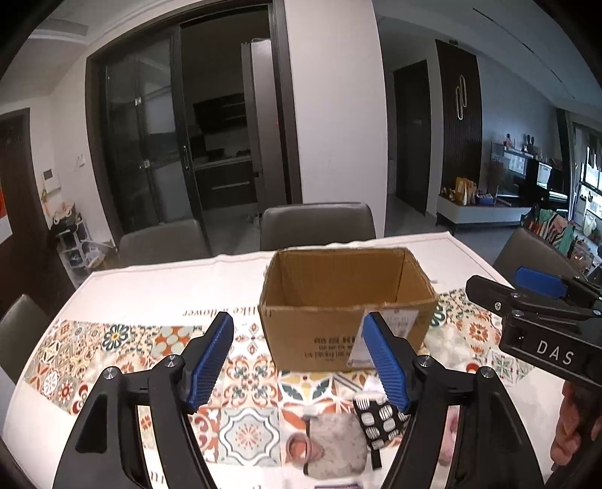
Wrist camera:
Taking depth into account, what's the distance between the grey fuzzy pouch near (337,442) and the open brown cardboard box near (348,324)? [cm]
=> 16.2 centimetres
Along the viewing direction, how far away is the grey fuzzy pouch near (337,442)? [cm]
=> 22.0 centimetres
Looking at this photo, is the table near (124,286) or the open brown cardboard box near (348,324) farther from where the picture was taken?
=> the table
Out of the surface at (201,313) and the surface at (455,166), which is closer in?
=> the surface at (201,313)
From the camera's viewpoint, is the surface at (164,285) closer in than the surface at (352,93)? Answer yes or no.
=> yes
What is the distance between the camera and the surface at (383,190)? [cm]
=> 143.2 centimetres
